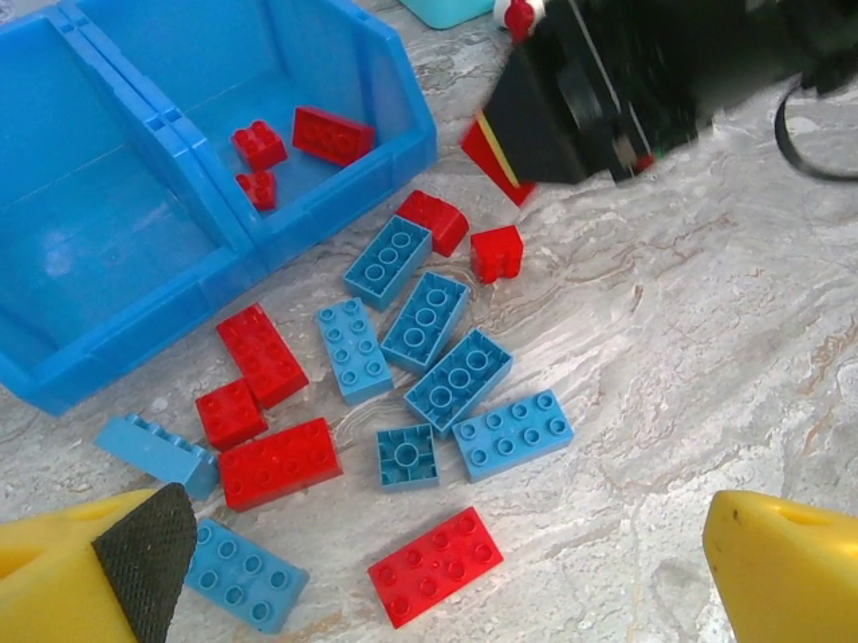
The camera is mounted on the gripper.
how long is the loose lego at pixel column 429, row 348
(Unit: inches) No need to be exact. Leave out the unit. 3
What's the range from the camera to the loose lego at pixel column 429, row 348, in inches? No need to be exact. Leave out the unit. 13
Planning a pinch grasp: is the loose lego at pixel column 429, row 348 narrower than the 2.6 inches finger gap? Yes.
